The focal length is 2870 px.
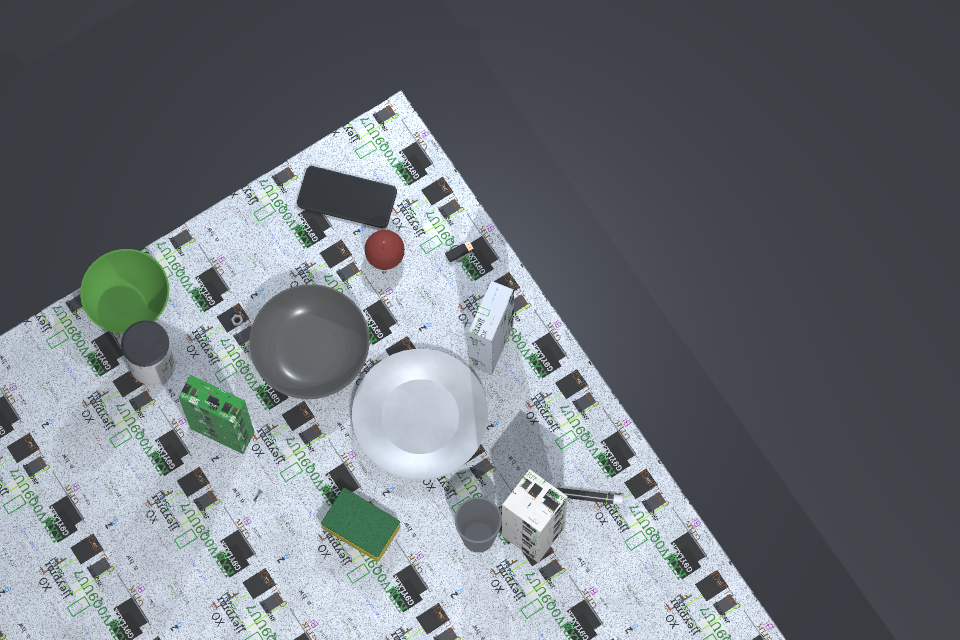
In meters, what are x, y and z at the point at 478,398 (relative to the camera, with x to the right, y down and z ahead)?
(-0.002, 0.122, 4.467)

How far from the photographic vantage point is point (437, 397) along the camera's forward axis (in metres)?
4.480

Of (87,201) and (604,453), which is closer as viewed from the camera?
(604,453)

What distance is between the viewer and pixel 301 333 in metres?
4.512

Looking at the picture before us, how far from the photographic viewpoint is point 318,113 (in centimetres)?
527.6

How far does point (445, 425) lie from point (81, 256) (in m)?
1.027

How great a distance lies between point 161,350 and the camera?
172.99 inches

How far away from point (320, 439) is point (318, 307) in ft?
0.694

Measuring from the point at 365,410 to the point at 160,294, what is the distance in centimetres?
37.5

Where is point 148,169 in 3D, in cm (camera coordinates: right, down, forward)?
(-60.5, -27.5, 524.5)

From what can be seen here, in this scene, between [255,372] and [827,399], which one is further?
[827,399]

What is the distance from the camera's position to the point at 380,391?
4.478m

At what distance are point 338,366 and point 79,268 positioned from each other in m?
0.873

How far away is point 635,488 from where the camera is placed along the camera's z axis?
14.564 ft

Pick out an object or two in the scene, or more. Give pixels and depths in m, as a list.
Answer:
- phone [347,197]: 4.574 m
- plug [458,251]: 4.545 m

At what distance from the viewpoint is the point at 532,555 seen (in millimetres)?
4387

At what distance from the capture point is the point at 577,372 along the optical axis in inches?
176.97
